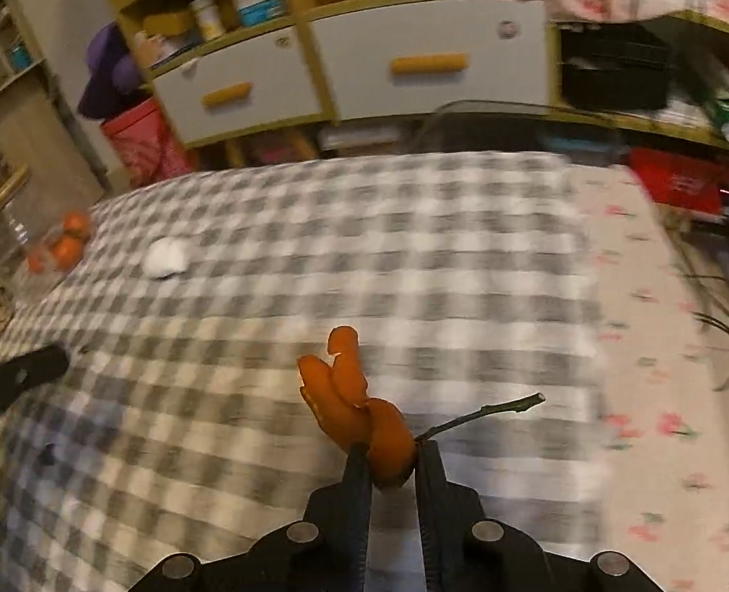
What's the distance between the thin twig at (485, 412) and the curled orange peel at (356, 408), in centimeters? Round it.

Roughly 6 cm

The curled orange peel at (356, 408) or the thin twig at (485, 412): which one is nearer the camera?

The curled orange peel

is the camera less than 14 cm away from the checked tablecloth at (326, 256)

No

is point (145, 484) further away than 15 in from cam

No

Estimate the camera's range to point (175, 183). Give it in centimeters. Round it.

Roughly 39 cm

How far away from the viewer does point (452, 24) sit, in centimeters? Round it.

Roughly 50 cm

